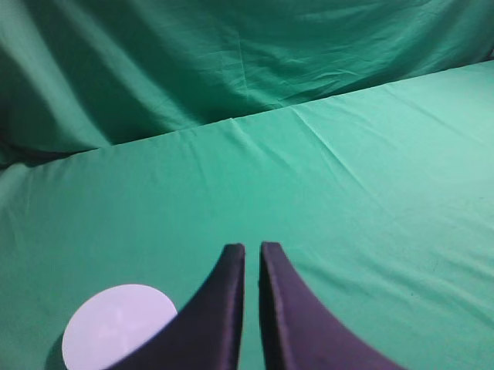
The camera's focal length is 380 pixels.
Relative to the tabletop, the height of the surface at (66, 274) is 0.0 cm.
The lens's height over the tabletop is 37.9 cm.
